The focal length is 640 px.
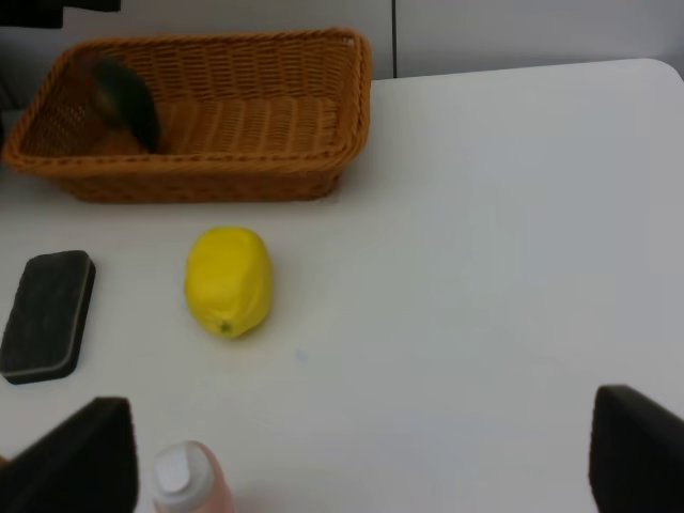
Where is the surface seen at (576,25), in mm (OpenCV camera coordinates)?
(231, -229, 633)

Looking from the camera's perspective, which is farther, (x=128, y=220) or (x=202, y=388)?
(x=128, y=220)

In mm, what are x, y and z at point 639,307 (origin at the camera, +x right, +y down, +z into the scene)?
(206, 32, 445)

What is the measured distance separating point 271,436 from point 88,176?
249 millimetres

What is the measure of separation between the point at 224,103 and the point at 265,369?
314 mm

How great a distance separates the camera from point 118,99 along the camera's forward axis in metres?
0.535

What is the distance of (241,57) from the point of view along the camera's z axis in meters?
0.611

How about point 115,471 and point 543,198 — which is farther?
point 543,198

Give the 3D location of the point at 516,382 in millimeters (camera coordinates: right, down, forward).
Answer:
(114, 78, 414)

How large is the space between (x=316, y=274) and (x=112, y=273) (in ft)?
0.522

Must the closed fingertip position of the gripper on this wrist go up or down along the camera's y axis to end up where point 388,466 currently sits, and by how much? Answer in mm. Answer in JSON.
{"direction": "down", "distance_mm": 92}

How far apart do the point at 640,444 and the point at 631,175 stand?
478 mm

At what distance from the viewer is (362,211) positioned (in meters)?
0.525

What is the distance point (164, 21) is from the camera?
0.641 meters

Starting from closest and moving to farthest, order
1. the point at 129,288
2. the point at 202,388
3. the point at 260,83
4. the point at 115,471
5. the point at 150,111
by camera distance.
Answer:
the point at 115,471, the point at 202,388, the point at 129,288, the point at 150,111, the point at 260,83

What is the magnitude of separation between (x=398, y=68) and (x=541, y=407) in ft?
1.337

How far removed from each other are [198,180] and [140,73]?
183mm

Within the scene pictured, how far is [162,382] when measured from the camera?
0.433 meters

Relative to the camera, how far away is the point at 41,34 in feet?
2.134

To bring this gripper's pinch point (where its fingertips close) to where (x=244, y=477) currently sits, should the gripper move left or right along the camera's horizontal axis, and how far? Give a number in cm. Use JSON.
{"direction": "left", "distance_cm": 6.2}

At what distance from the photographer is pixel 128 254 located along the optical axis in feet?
1.678

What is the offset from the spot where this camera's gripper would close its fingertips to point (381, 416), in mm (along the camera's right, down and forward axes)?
(21, 67, 286)

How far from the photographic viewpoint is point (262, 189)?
52.2cm

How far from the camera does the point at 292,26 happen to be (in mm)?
644

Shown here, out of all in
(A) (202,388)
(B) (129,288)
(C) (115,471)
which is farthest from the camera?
(B) (129,288)

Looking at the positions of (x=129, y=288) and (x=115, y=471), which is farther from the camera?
(x=129, y=288)

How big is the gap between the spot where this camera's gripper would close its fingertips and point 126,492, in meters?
0.044
